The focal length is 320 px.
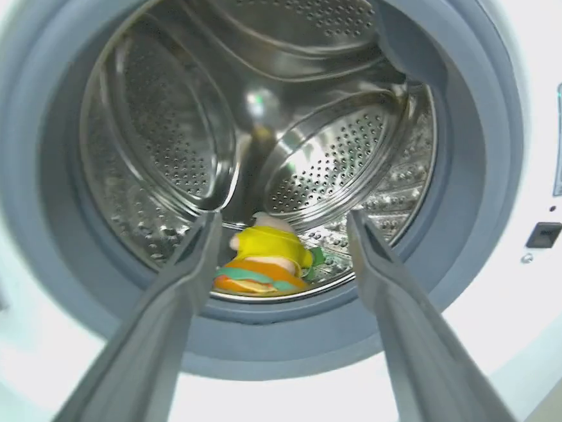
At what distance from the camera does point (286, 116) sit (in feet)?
1.765

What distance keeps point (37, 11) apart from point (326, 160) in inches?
19.17

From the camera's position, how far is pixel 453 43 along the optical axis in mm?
155

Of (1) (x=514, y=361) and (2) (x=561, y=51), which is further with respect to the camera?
(1) (x=514, y=361)

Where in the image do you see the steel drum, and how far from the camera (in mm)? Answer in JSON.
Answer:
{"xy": [172, 127], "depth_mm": 513}

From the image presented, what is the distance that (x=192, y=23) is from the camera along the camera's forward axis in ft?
1.474

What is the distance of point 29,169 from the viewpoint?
0.595 feet

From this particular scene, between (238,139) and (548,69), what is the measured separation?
44.8 centimetres

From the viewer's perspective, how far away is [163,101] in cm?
49.9

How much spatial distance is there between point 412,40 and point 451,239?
146mm

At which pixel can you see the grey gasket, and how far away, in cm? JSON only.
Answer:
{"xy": [473, 173], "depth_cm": 20.6}

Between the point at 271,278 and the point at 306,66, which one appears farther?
the point at 306,66

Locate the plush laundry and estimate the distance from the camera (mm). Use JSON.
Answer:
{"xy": [267, 263], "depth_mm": 434}

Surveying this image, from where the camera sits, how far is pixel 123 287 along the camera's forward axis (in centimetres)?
27.4

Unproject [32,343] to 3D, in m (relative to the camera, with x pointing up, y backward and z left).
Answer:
(-0.107, -0.253, 0.201)

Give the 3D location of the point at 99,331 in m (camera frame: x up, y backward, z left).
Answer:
(-0.094, -0.249, 0.142)

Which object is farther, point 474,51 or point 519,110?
point 519,110

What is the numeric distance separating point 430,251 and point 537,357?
146 millimetres

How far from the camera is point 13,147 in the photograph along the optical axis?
0.173 m

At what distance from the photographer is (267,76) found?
496 millimetres
